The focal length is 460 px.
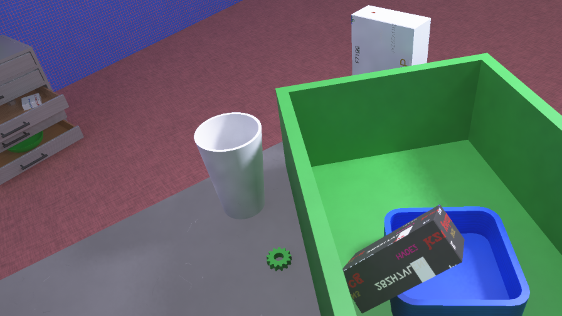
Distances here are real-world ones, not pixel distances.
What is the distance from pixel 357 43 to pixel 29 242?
59.64 inches

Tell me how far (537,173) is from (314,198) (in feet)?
0.818

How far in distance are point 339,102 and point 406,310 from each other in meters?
0.254

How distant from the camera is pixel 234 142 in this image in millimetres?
542

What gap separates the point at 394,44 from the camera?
56.0 cm

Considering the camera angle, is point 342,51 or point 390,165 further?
point 342,51

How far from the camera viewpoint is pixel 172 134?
2.091 meters

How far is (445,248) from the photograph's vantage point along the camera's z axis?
1.139 feet

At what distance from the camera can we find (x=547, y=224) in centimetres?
46.5

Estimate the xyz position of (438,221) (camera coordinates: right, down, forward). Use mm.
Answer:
(124, 50, 359)

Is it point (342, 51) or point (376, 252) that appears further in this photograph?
point (342, 51)

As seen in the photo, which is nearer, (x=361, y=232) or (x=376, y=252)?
(x=376, y=252)

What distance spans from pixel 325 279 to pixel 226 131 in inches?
10.32

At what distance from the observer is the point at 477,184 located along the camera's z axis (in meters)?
0.541

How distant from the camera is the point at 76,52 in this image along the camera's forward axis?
2.594m

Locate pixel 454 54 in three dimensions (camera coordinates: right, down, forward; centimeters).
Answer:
(91.2, -54.6, 239.3)

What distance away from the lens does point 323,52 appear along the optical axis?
258.5cm
